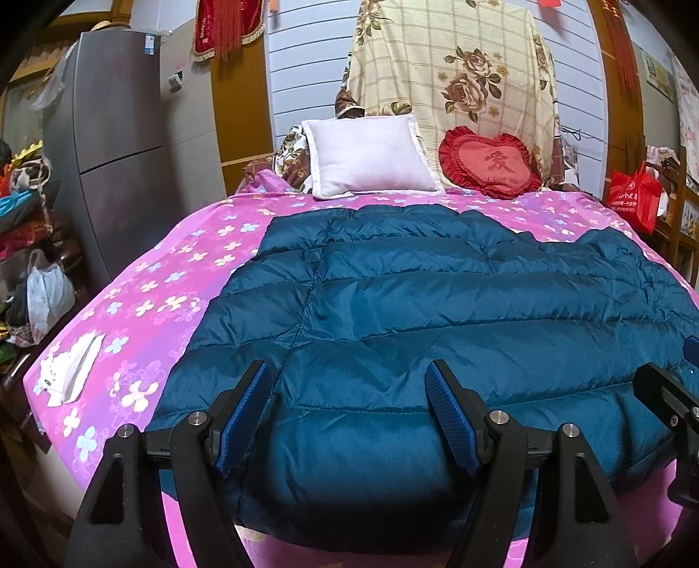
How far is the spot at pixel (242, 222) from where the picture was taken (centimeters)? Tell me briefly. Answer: The camera is 58.2 centimetres from the spot at pixel (242, 222).
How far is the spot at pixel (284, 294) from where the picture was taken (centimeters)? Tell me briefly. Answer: The camera is 19.4 centimetres from the spot at pixel (284, 294).
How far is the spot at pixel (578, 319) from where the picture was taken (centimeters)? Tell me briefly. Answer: The camera is 13.1 centimetres from the spot at pixel (578, 319).
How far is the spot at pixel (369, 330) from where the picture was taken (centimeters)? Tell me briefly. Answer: The camera is 16.5 centimetres from the spot at pixel (369, 330).
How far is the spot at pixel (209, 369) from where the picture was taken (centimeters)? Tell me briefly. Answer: The camera is 13.4 centimetres from the spot at pixel (209, 369).
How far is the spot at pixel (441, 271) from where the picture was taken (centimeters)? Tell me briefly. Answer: The camera is 18.3 centimetres from the spot at pixel (441, 271).
